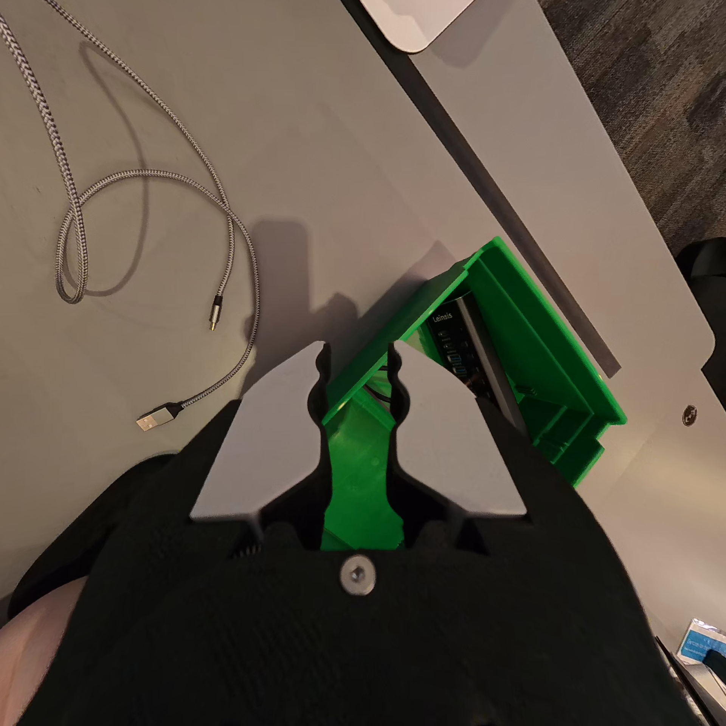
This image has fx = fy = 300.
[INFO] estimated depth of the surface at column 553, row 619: 0.045 metres
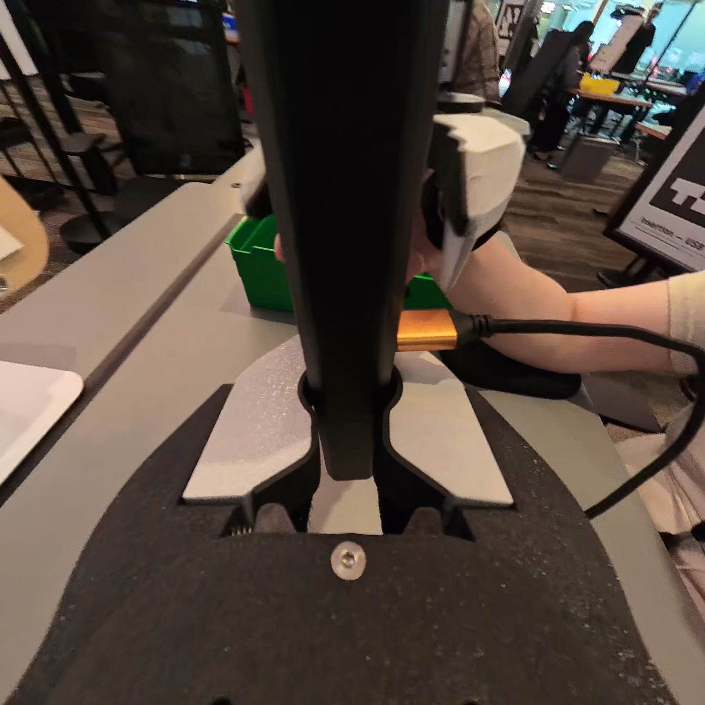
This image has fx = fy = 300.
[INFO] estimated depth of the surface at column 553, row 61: 1.537 metres
